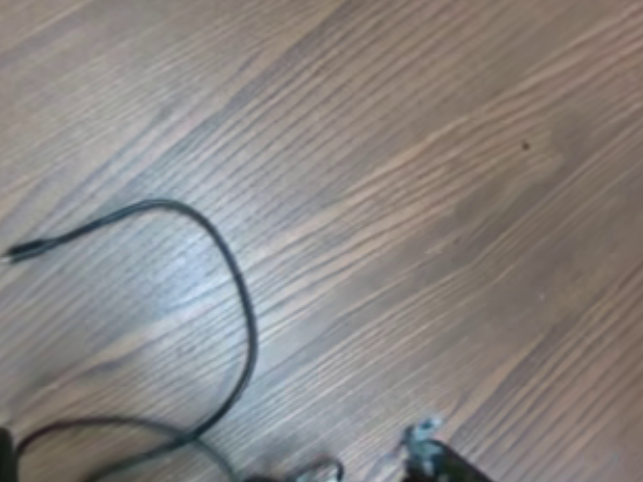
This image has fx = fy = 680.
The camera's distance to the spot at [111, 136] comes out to 45.5 centimeters.
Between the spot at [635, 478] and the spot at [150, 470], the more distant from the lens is the spot at [635, 478].
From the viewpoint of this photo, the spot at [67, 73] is 45.4 centimeters away.
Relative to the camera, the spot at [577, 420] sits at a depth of 50.9 centimeters.
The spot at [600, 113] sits 55.2 centimeters from the camera.
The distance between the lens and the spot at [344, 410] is 46.8 centimeters.
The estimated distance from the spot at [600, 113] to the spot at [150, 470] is 42.4 centimeters.
